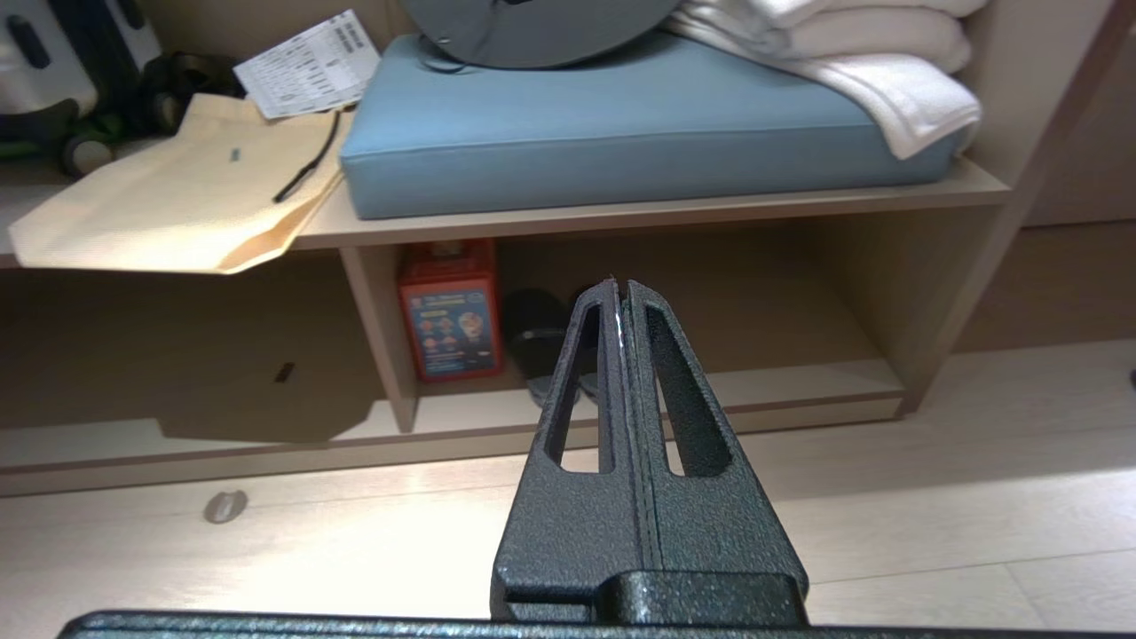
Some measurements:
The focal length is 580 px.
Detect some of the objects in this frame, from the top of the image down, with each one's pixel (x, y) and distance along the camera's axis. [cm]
1. white towel: [934, 36], 72.1 cm
2. white paper sheet: [330, 64], 92.8 cm
3. white towel: [915, 106], 64.3 cm
4. black round object: [166, 110], 83.6 cm
5. blue cushion: [661, 116], 64.6 cm
6. black round object: [79, 155], 71.6 cm
7. red box: [448, 293], 84.5 cm
8. black slipper: [535, 323], 99.0 cm

